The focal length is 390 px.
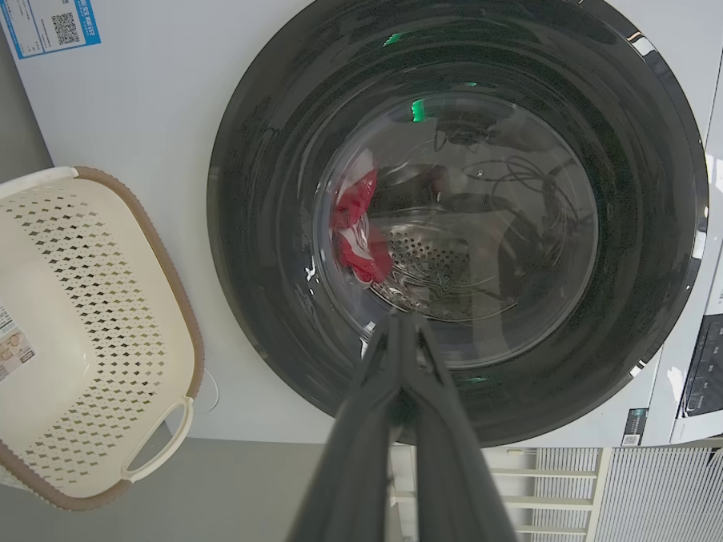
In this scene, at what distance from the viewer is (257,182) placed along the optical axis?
0.347 meters

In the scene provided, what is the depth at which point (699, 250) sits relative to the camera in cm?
29.6

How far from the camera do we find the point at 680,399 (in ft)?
1.339

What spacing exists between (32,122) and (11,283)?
0.527 ft

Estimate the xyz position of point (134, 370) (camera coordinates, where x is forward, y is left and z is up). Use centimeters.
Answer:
(46.0, 24.6, -10.8)

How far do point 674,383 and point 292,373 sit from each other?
0.418 metres

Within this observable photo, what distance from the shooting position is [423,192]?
0.400 meters

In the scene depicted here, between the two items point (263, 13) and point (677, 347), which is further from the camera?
point (677, 347)

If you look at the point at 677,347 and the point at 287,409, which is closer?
the point at 677,347

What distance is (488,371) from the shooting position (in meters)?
0.400

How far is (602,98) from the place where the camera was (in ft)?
0.881

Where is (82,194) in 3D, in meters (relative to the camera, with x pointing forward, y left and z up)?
(0.386, 0.256, 0.071)

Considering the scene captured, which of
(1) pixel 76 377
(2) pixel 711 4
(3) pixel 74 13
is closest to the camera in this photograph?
(2) pixel 711 4

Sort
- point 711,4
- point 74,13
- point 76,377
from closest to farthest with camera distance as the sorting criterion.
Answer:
point 711,4, point 74,13, point 76,377

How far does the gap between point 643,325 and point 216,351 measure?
1.508 feet

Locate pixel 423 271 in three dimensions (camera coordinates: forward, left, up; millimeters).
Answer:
(438, -69, 0)

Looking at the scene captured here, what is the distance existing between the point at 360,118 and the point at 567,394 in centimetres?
32.9

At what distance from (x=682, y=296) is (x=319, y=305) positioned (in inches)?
13.28

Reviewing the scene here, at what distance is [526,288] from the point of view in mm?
396

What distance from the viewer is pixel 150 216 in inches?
16.72

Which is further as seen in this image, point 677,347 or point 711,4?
point 677,347

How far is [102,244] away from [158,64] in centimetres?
19.3

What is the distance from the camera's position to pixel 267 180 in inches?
13.65
